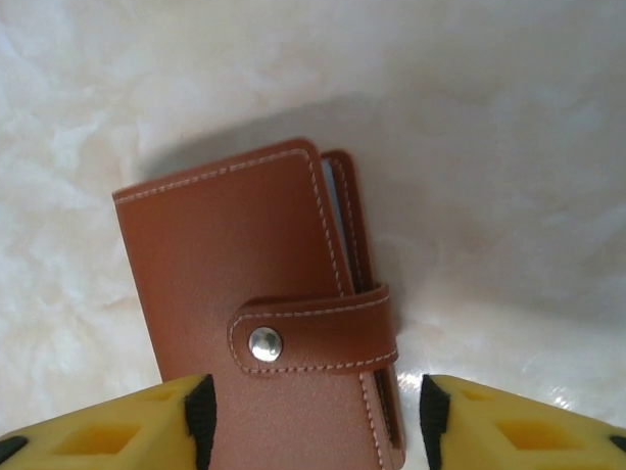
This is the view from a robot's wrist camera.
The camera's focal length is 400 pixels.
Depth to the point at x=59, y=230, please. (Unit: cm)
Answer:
It's 15.5 cm away.
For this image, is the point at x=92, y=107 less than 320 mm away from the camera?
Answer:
yep
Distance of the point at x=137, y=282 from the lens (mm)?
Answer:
128 mm.
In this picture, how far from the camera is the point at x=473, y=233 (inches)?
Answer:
Roughly 4.4 in.
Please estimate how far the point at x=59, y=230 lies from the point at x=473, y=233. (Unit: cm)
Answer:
My estimate is 15.0 cm.
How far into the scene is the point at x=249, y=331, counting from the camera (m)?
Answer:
Roughly 0.112 m.
